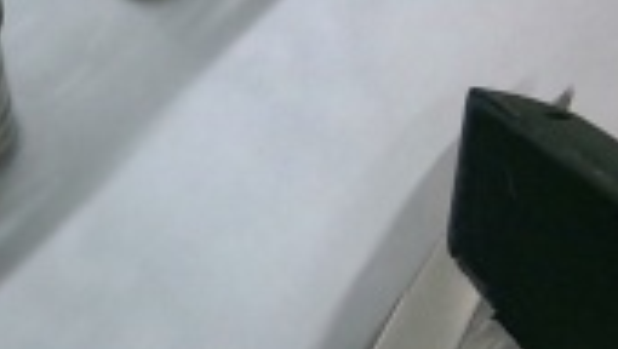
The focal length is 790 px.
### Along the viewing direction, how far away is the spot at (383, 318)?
21 cm

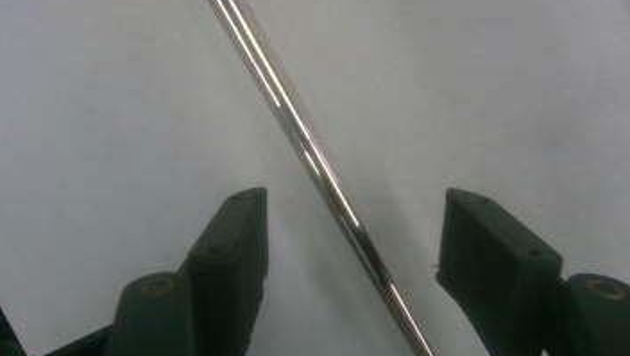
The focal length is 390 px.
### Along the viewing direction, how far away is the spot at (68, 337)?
12 cm

